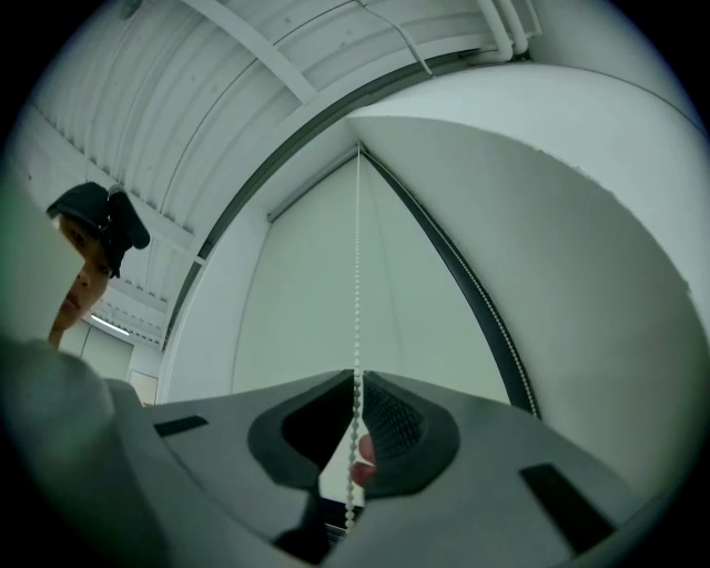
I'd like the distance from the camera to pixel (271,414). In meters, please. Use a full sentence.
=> In this image, the depth of pixel (271,414) is roughly 0.047 m.
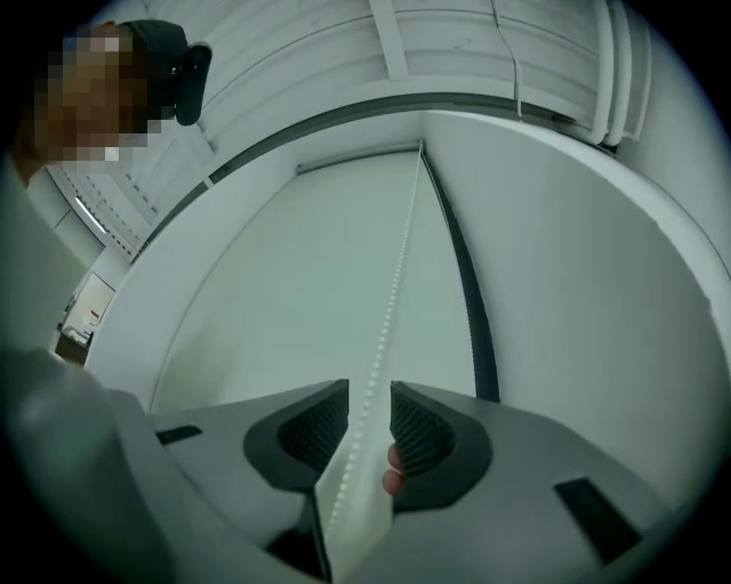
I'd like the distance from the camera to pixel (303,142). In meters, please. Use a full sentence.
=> In this image, the depth of pixel (303,142) is roughly 0.823 m.
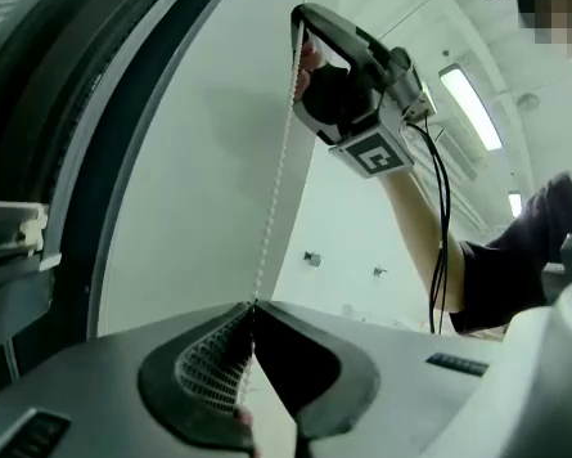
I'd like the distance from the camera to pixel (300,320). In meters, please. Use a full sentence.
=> In this image, the depth of pixel (300,320) is roughly 0.086 m.
